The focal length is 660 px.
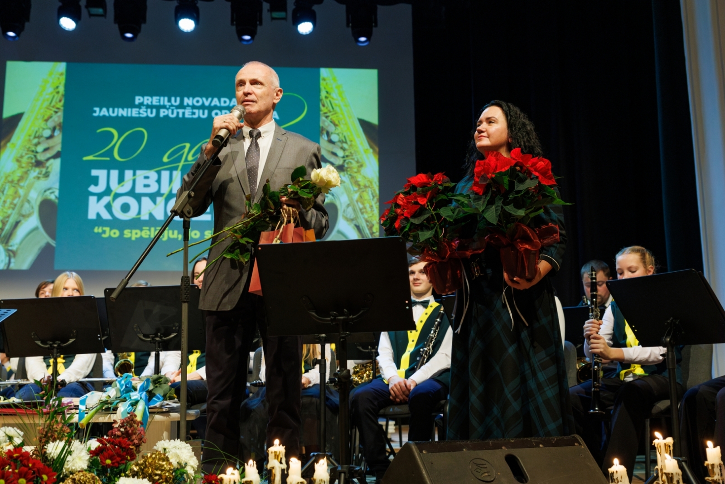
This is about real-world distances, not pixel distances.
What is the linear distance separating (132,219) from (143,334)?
88.8 inches

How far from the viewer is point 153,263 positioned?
5977mm

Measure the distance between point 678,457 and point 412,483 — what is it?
1.47m

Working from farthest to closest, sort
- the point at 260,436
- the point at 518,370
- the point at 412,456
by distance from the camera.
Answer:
the point at 260,436, the point at 518,370, the point at 412,456

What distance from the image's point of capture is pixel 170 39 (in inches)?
249

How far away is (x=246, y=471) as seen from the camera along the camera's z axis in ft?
6.07

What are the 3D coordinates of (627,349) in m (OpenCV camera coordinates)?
(1.49, 0.61, 3.73)

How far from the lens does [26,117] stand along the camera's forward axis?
19.6 feet

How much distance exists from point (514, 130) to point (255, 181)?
1.04 m

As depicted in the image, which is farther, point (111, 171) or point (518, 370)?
point (111, 171)

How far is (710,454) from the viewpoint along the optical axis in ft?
7.54

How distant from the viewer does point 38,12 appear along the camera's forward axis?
623 cm

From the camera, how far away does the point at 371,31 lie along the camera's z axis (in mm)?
6277

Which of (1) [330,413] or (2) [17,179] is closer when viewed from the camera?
(1) [330,413]

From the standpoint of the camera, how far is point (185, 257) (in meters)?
2.27

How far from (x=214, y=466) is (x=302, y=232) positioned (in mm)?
898

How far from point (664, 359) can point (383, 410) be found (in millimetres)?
1659

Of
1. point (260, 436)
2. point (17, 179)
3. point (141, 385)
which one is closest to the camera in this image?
point (141, 385)

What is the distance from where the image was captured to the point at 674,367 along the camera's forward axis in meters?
2.80

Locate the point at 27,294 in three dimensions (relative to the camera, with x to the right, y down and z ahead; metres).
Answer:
(-2.95, 0.46, 5.85)

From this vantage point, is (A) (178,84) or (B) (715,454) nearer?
(B) (715,454)

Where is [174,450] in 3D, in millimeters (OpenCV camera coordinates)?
(-444, 491, 1564)

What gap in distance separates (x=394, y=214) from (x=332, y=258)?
28 centimetres
